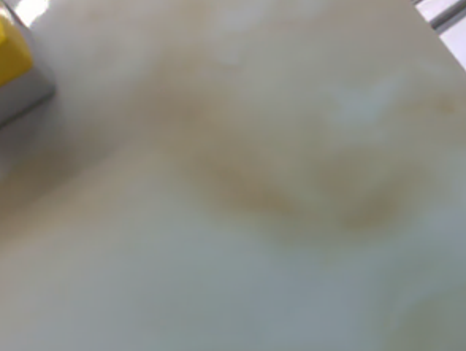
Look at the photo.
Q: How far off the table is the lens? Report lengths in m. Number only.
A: 0.373
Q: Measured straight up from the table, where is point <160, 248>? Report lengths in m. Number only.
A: 0.000
